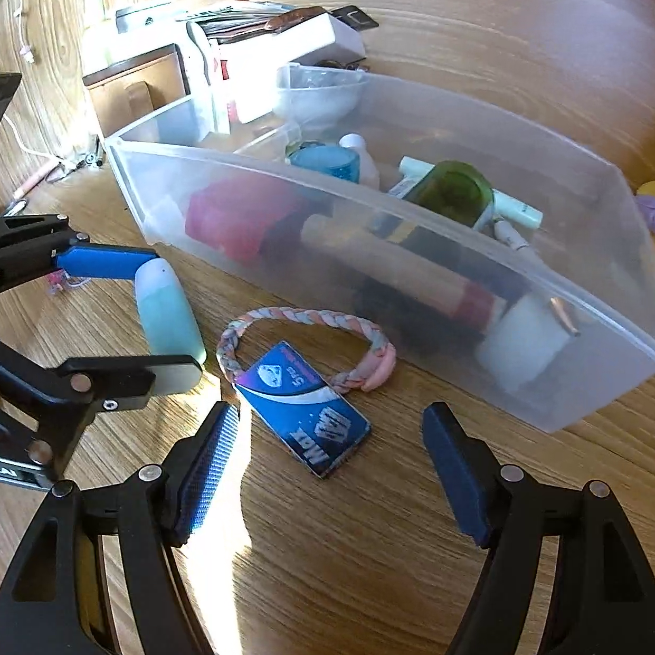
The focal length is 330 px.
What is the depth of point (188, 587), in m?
0.082
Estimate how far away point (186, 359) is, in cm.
11.2
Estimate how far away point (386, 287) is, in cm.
10.7
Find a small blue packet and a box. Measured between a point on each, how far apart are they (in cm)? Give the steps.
Small blue packet: at (315, 423), depth ≈ 11.2 cm
Box: at (462, 306), depth ≈ 9.3 cm
Offset in the image plane ≈ 6.1 cm
Depth offset = 11.2 - 9.3 = 1.9 cm
Straight-line distance = sqrt(offset in the image plane^2 + depth offset^2) = sqrt(6.1^2 + 1.9^2) = 6.4 cm
